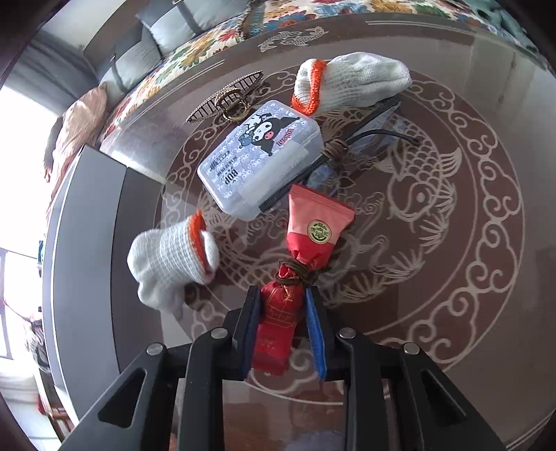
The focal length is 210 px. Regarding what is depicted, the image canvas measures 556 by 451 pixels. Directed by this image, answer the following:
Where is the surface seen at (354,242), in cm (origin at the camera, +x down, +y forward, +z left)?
(0.2, 13.5, -4.8)

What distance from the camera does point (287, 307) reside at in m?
0.112

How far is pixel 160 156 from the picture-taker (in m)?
0.252

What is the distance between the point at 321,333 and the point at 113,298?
309mm

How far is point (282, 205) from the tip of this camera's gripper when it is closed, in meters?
0.069

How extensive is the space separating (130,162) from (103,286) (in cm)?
21.8

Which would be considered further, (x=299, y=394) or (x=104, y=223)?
(x=104, y=223)

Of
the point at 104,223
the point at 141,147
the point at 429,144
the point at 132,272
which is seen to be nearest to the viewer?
the point at 429,144

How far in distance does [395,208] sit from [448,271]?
5.6cm

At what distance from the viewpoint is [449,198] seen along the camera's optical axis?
0.115 meters

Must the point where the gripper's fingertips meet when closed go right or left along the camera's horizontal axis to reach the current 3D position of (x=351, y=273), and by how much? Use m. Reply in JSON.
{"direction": "right", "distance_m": 0.044}

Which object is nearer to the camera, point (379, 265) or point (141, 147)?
point (379, 265)

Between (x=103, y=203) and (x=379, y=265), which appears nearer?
(x=379, y=265)

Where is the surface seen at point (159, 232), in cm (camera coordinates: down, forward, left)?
(-0.5, 15.4, 10.0)

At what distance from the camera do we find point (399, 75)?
0.361 ft

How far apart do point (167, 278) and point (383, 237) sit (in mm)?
158

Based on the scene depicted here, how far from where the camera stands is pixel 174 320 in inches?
7.00

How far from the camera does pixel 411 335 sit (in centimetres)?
10.7

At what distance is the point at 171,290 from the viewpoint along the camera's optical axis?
150mm

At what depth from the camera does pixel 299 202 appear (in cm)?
12.1

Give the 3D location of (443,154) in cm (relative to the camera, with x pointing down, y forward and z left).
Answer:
(-6.5, 12.1, -12.5)

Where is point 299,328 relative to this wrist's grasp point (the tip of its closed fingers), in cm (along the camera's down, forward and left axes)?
(2.4, 0.6, -1.1)

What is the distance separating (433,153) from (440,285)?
0.323ft

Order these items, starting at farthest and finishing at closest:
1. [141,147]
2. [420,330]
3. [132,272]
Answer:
[141,147], [132,272], [420,330]

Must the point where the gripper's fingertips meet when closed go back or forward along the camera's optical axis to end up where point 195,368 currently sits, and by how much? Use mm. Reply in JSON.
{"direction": "back", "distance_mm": 74}

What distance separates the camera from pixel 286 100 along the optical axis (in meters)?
0.188

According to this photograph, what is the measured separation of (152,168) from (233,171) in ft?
0.637
